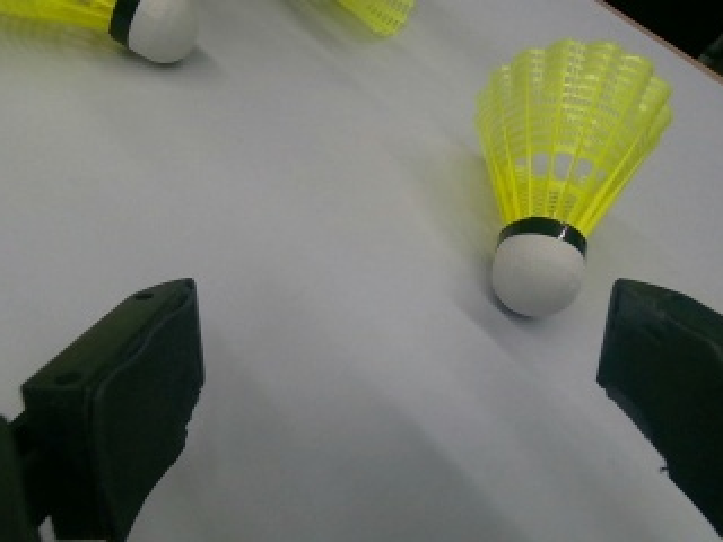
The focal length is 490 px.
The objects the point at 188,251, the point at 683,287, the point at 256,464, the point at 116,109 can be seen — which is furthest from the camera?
the point at 683,287

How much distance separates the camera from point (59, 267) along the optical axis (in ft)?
0.396

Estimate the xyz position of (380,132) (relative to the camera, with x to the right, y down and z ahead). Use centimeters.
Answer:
(0.8, -5.5, 19.3)

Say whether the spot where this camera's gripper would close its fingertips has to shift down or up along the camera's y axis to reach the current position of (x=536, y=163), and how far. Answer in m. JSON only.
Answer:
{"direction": "up", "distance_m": 0.039}

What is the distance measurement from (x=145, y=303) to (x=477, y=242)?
0.118m

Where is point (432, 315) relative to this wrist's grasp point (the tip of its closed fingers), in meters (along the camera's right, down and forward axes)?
(0.012, 0.006, 0.031)

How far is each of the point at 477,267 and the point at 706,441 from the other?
96 millimetres

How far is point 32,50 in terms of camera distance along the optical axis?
0.164 metres

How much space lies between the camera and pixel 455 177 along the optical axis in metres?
0.189

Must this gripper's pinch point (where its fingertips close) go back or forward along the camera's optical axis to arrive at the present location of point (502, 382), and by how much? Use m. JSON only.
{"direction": "forward", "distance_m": 0.023}

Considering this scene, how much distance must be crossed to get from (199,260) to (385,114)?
0.107 metres

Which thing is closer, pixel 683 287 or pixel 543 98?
pixel 543 98

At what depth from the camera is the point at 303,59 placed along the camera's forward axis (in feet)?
0.689

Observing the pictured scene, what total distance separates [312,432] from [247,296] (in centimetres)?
4.0

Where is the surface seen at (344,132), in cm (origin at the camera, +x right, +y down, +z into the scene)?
(-0.6, -5.3, 18.6)

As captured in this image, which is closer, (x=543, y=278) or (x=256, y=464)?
(x=256, y=464)

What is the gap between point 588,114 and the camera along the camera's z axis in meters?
0.147

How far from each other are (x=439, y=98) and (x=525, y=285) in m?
0.118

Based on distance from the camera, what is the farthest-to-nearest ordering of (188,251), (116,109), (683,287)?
(683,287)
(116,109)
(188,251)

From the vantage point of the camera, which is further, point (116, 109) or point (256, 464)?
point (116, 109)

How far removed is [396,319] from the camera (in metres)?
0.139

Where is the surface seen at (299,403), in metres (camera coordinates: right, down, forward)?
(-0.015, 0.031, 0.115)

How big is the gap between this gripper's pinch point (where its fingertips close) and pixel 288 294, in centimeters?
3.6

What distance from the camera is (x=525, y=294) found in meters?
0.141

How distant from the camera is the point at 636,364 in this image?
85 millimetres

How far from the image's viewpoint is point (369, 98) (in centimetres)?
20.6

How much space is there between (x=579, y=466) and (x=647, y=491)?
20 mm
